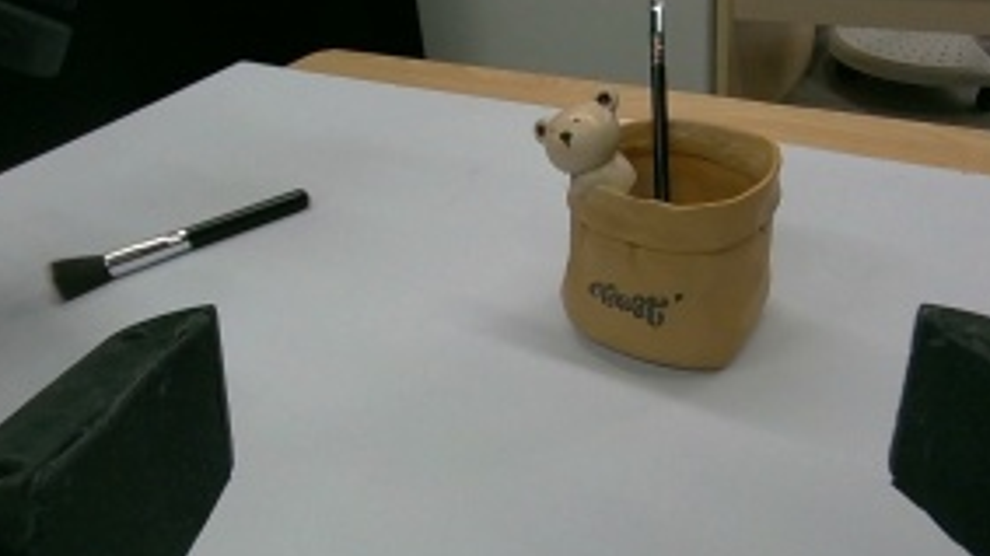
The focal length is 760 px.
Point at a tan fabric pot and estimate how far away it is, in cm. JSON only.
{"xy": [666, 284], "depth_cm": 27.4}
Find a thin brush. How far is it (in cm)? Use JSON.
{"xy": [78, 274], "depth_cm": 41.1}
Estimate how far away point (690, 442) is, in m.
0.270
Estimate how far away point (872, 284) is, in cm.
32.6
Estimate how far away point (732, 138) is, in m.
0.297
